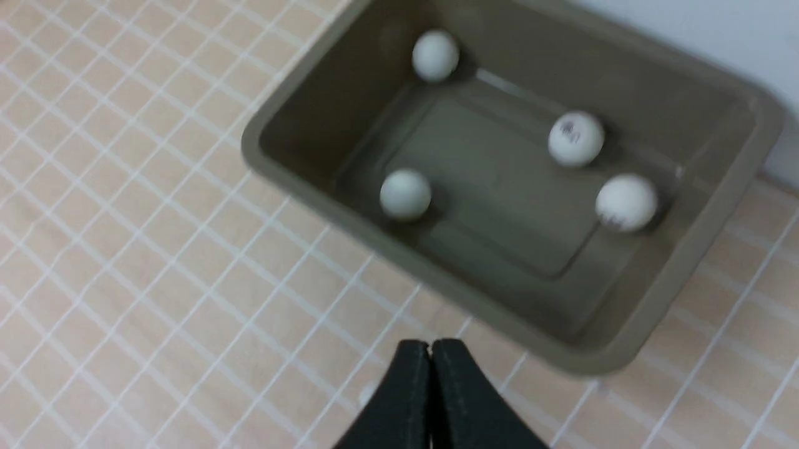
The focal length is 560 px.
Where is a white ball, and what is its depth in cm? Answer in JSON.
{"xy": [578, 133], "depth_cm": 41.7}
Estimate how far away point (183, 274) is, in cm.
48.3
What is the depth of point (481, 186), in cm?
45.6
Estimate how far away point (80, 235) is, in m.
0.517
